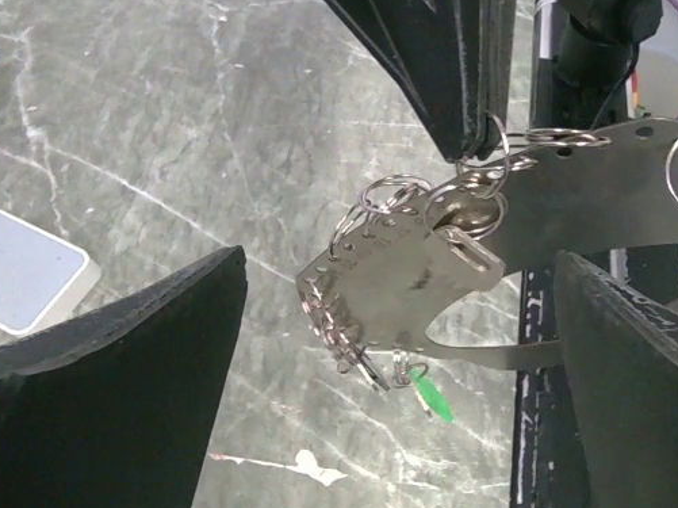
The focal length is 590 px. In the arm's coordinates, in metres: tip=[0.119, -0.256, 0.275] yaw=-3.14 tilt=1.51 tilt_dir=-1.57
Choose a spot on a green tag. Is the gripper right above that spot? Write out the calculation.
Green tag: at (429, 393)
Spot straight below the gripper: (411, 470)
Gap right in the picture ≈ 0.011 m
Gap up in the picture ≈ 0.044 m
Picture right, in the arm's axes = (cos(yaw), sin(yaw)) = (cos(-3.14), sin(-3.14)) = (-1.000, -0.002)
Picture up, in the arm's axes = (-sin(yaw), cos(yaw)) = (0.002, -1.000)
Move = gap right · picture right + gap up · picture up = 0.011 · (-1.000, -0.002) + 0.044 · (0.002, -1.000) = (-0.011, -0.044) m
Goal = tip + move = (0.119, -0.256) + (-0.011, -0.044) = (0.108, -0.300) m
Distance to move = √((-0.011)² + (-0.044)²) = 0.045 m
Lined up (within 0.02 m)? 0.045 ≥ 0.02, so no
